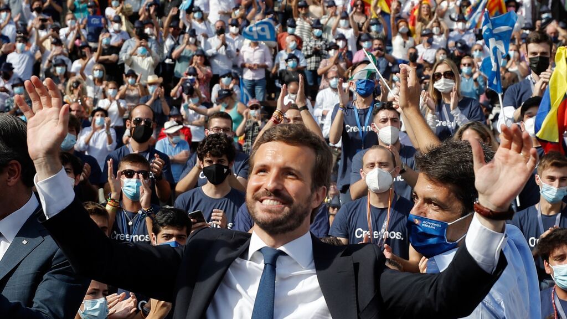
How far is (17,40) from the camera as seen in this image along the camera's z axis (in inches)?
659

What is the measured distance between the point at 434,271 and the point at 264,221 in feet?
3.14

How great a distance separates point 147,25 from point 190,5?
204 cm

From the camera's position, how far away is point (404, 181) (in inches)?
315

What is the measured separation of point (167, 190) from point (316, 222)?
1749mm

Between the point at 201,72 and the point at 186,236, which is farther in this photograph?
the point at 201,72

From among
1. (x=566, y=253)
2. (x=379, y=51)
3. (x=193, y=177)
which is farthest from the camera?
(x=379, y=51)

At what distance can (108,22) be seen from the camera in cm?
1817

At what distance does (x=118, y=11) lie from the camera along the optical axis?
17.5 metres

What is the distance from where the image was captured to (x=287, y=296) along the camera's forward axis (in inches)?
115

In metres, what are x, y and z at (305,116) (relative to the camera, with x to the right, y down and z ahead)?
(0.25, -0.48, 8.41)

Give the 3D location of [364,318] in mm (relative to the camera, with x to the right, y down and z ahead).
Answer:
(294, 581, 2789)

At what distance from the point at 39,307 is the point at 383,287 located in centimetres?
136

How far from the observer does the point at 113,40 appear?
55.0 feet

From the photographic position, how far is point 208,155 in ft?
24.4

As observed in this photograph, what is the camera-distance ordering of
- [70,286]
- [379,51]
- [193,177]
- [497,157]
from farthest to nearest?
[379,51]
[193,177]
[70,286]
[497,157]

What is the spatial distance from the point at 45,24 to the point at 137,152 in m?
10.7

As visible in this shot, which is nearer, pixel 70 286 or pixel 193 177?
pixel 70 286

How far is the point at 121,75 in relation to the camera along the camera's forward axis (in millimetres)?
16391

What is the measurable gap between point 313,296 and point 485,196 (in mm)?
763

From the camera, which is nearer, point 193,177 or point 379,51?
point 193,177

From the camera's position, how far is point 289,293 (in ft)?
9.58

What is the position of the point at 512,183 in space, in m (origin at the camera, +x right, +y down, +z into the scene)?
(0.76, 0.08, 2.54)
